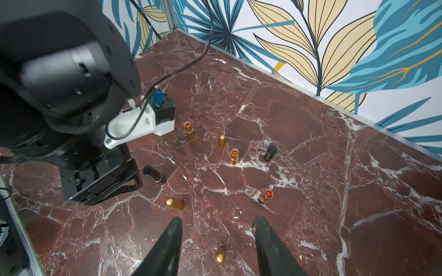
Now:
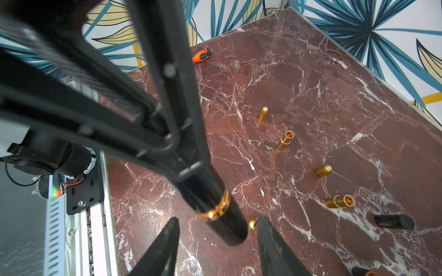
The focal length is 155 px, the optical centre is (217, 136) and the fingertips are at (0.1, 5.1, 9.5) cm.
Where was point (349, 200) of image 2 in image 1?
[235, 152]
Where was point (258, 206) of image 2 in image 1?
[184, 189]
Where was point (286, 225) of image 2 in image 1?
[208, 193]
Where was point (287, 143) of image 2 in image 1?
[190, 131]
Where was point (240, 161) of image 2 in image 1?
[162, 162]
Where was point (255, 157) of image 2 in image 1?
[174, 153]
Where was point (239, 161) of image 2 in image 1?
[161, 162]
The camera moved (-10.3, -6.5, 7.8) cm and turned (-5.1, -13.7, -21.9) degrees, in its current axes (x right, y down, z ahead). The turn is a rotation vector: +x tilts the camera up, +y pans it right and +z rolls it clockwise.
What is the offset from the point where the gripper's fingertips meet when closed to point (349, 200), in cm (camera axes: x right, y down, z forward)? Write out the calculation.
Match in image 1: (235, 152)
Lens distortion: small
Without the rotation = (235, 152) rotated by (5.1, 13.7, 21.9) degrees = (268, 152)
Shift in x = 268 - 349 = -81 px
Pixels from centre = 268 - 217 = 51 px
Depth = (focal length * move right - pixels from centre * move ahead) / shift = (155 * (-10.3) - 51 * 7.8) / (-81) = (-1596.5 - 397.8) / (-81) = -1994.3 / (-81) = 24.6 cm
Right of the camera ~ 21.0 cm
Down from the camera ~ 9.6 cm
Offset = (right, down, depth) - fingertips = (21.0, 9.6, 24.6) - (0.1, 5.1, 9.5) = (20.9, 4.5, 15.1) cm
Between the fingers? no
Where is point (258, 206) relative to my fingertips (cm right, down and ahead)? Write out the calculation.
Match in image 1: (184, 189)
Lens distortion: small
Without the rotation = (184, 189) rotated by (5.1, 13.7, 21.9) degrees = (207, 164)
Shift in x = 207 - 258 = -51 px
Pixels from centre = 207 - 217 = -10 px
Depth = (focal length * move right - pixels from centre * move ahead) / shift = (155 * (-10.3) - (-10) * 7.8) / (-51) = (-1596.5 - (-78)) / (-51) = -1518.5 / (-51) = 29.8 cm
Right of the camera ~ 8.0 cm
Down from the camera ~ 12.6 cm
Offset = (right, down, depth) - fingertips = (8.0, 12.6, 29.8) - (0.1, 5.1, 9.5) = (7.9, 7.5, 20.3) cm
Between the fingers? no
